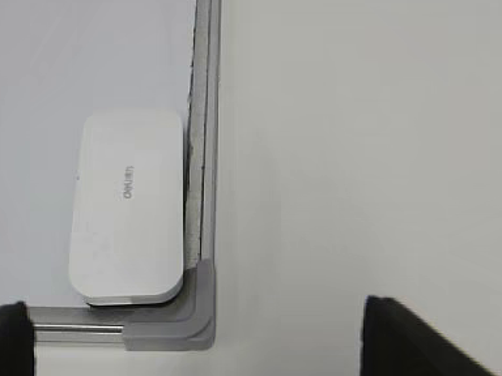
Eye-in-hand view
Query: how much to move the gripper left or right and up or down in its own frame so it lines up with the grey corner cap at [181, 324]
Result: left: 0.4 centimeters; down: 12.5 centimeters
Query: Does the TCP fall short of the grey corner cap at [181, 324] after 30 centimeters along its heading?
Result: no
